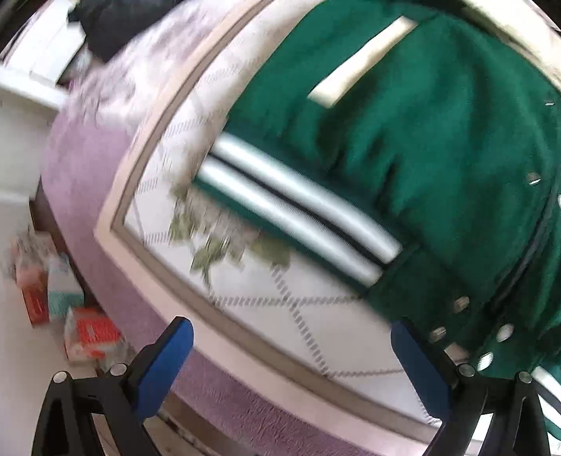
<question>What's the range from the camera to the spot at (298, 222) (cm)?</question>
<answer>About 14.1 centimetres</answer>
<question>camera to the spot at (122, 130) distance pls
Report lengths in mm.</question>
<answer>About 218 millimetres</answer>
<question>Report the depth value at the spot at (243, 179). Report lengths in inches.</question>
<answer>About 6.1 inches</answer>
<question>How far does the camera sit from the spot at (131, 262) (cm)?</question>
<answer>About 18.3 centimetres</answer>
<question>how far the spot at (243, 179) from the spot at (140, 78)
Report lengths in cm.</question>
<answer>About 24.0 centimetres</answer>
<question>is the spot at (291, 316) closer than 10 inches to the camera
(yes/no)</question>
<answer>Yes</answer>
